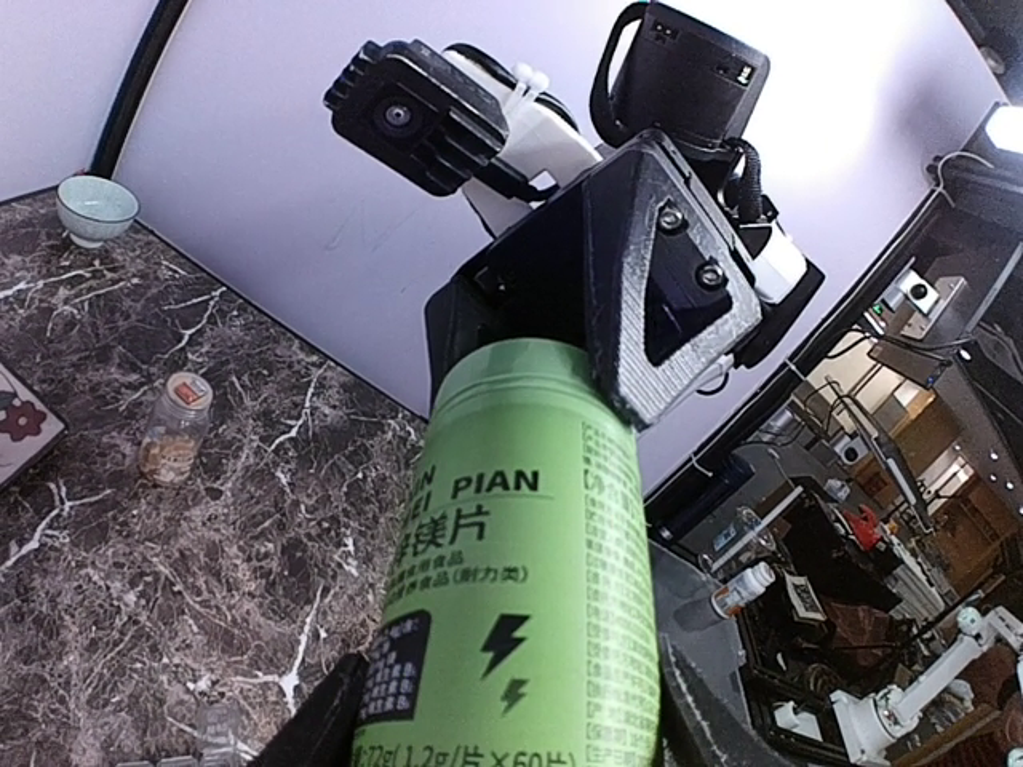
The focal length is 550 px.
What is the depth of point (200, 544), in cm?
38.6
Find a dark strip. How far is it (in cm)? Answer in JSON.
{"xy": [151, 39], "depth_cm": 54.9}
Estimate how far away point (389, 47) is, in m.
0.137
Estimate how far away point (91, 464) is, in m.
0.363
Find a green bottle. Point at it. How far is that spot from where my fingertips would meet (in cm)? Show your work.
Where the fingertips would meet: at (511, 676), depth ≈ 9.2 cm
Green bottle: at (513, 654), depth ≈ 6.5 cm
Ahead = object depth - fingertip depth = 6.5 - 9.2 = -2.7 cm
Right of the fingertips ≈ 0.0 cm
Down from the fingertips ≈ -1.9 cm
Straight-line distance = √(ahead² + right² + down²) = √((-2.7)² + 0.0² + (-1.9)²) = 3.3 cm
